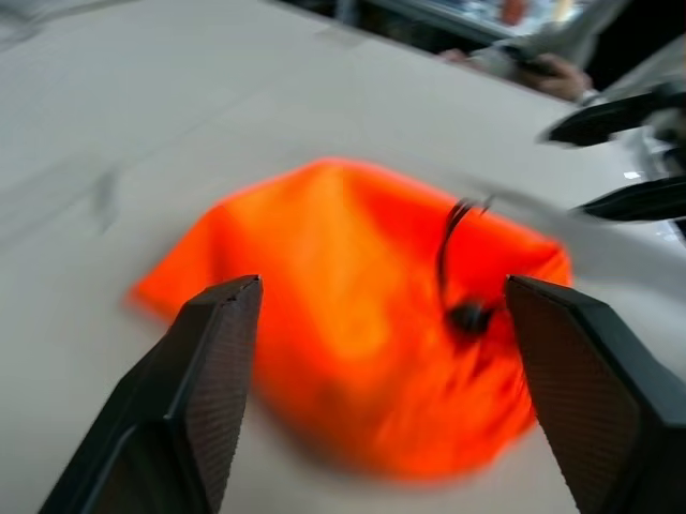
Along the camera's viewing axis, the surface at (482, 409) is 5.8in out.
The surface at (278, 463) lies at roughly 5.2in from the camera.
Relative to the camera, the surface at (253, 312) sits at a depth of 3.8in.
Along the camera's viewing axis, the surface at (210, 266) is 6.9in out.
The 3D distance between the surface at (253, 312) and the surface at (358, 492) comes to 3.0in.
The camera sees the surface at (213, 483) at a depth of 2.6in.
